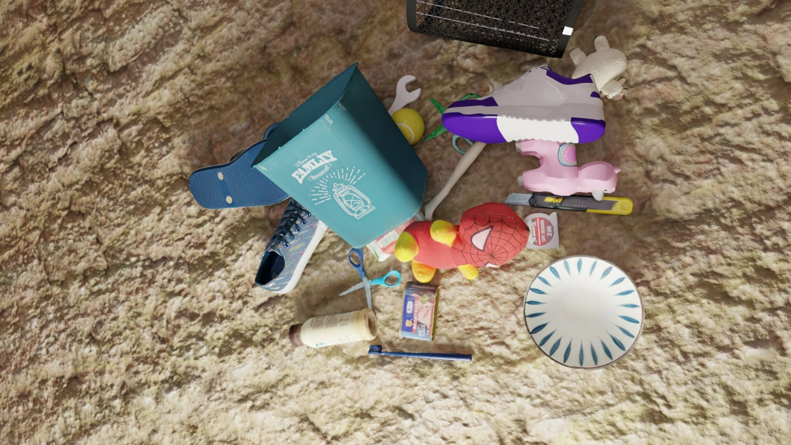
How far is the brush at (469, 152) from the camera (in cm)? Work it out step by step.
Opposite edges: (501, 83), (430, 220)
True size across the view ≈ 26.0 cm
Size in pixels = √((501 - 430)² + (220 - 83)²) = 154 px
Focal length ≈ 570 px
Depth = focal length × true size / size in pixels = 570 × 26.0 / 154 = 96.2 cm
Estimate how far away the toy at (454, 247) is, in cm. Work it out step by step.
Opposite edges: (398, 259), (527, 225)
True size across the view ≈ 22.1 cm
Size in pixels = √((527 - 398)² + (259 - 225)²) = 133 px
Depth = focal length × true size / size in pixels = 570 × 22.1 / 133 = 94.7 cm
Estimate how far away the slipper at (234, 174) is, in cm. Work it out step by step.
Opposite edges: (189, 178), (264, 144)
True size across the view ≈ 15.9 cm
Size in pixels = √((264 - 189)² + (178 - 144)²) = 82 px
Depth = focal length × true size / size in pixels = 570 × 15.9 / 82 = 110.5 cm
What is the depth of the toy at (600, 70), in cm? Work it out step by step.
Opposite edges: (603, 35), (603, 95)
True size across the view ≈ 9.5 cm
Size in pixels = 95 - 35 = 60 px
Depth = focal length × true size / size in pixels = 570 × 9.5 / 60 = 90.2 cm
